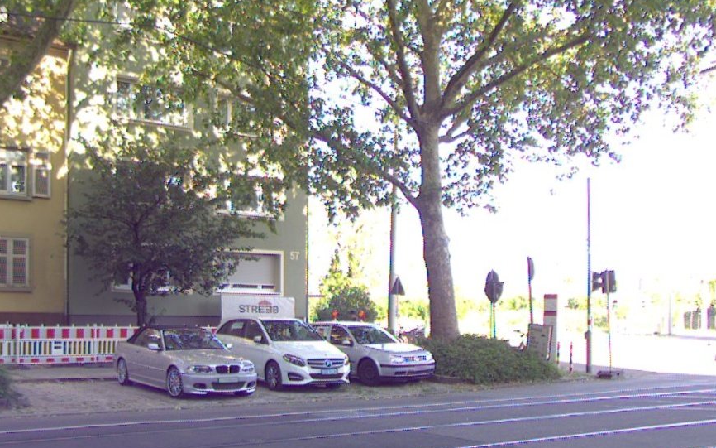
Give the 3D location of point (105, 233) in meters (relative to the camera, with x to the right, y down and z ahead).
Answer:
(-7.92, 0.24, 24.97)

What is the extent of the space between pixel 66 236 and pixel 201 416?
1780cm

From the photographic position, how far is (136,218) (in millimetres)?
24783

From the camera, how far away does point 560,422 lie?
11004mm

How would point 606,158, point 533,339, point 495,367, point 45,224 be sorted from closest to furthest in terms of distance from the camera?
point 495,367 < point 533,339 < point 606,158 < point 45,224

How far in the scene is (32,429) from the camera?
9.34m

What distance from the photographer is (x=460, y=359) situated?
66.4ft

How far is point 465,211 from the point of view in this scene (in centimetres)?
2730

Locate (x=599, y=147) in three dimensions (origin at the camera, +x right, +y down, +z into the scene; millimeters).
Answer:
(7599, -2245, 27354)

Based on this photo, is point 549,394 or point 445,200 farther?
point 445,200

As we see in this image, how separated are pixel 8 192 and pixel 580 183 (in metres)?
18.1

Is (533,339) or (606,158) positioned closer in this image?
(533,339)

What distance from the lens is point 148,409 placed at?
12157 millimetres

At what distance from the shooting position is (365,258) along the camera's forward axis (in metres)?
67.4

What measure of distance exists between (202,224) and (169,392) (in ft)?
40.3

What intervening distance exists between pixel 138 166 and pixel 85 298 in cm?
510

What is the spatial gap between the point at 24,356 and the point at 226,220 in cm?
903

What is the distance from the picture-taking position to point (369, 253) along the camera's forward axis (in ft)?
222

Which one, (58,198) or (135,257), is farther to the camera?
(58,198)

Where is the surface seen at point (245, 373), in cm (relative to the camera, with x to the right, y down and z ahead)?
(-223, 283, 1574)

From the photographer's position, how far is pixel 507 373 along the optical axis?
68.4 ft

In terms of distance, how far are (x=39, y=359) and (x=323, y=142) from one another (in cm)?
926

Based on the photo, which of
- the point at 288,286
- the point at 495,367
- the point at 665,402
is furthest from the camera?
the point at 288,286
